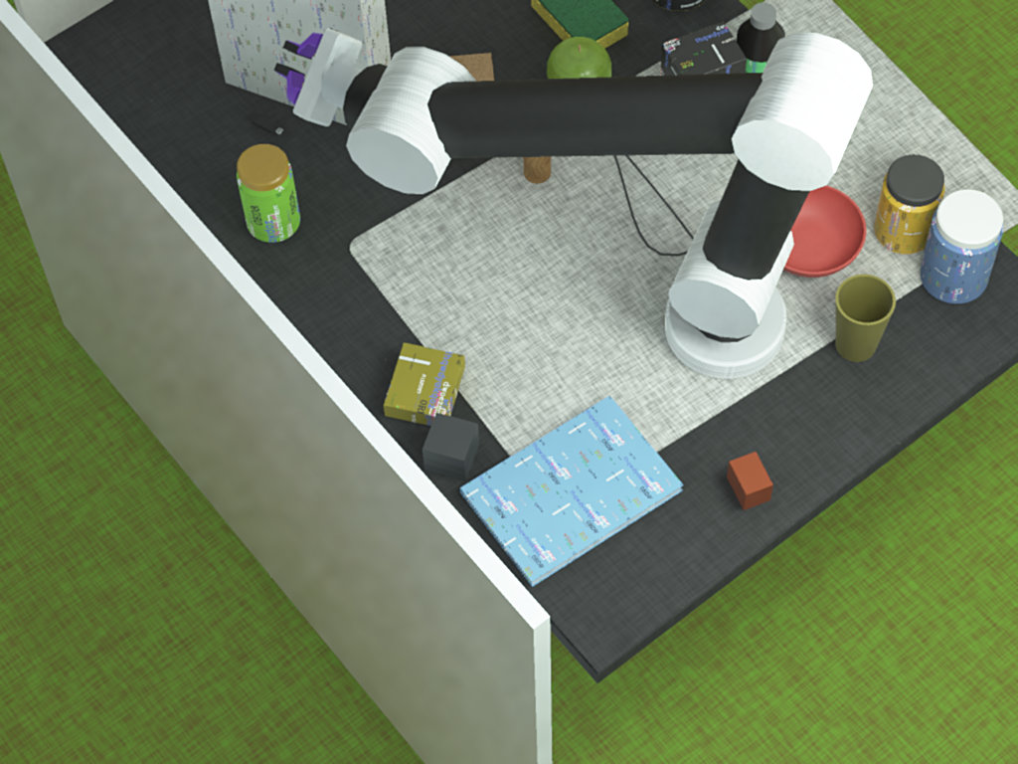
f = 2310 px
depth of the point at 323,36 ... 8.2 ft.
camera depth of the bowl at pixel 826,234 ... 8.9 ft.
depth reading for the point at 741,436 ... 8.5 ft.
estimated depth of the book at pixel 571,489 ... 8.4 ft.
